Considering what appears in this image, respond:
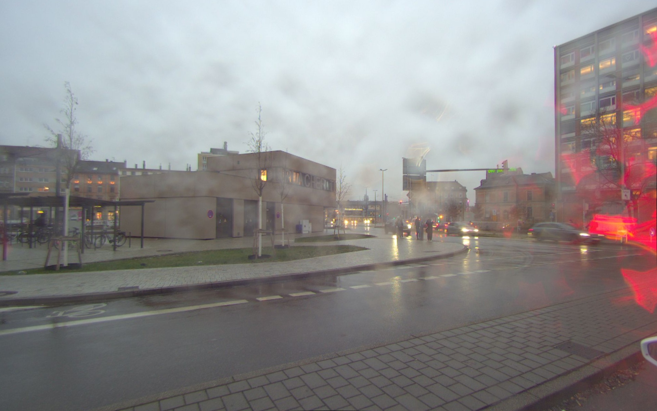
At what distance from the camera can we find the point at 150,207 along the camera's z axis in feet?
82.2

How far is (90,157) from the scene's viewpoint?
11.3m

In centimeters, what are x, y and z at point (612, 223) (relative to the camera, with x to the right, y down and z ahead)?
(2029, 106, 2434)

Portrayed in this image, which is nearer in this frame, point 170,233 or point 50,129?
point 50,129

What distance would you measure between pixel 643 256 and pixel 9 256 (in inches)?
1406

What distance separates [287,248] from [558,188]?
75283 millimetres

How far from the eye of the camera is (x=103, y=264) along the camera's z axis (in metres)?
11.2

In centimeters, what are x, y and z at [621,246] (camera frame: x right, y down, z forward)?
(2080, 262, 2411)

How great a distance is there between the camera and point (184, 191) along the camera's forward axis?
77.7ft

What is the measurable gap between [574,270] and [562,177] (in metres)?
57.0

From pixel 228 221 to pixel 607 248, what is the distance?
91.4ft

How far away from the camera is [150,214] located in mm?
24993

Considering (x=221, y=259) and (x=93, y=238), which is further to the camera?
(x=93, y=238)

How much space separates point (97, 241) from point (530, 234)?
30.1 metres

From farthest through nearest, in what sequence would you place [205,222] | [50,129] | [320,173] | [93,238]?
[320,173], [205,222], [93,238], [50,129]

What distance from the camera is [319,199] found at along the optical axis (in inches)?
1541

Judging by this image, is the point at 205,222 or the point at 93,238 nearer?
the point at 93,238

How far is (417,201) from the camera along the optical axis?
26.0 meters

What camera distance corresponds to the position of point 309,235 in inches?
1097

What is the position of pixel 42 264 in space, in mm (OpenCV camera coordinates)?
(-9208, 1727, 10768)

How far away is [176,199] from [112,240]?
736cm

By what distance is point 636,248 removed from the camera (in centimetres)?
2355

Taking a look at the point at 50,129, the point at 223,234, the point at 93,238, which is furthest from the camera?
the point at 223,234
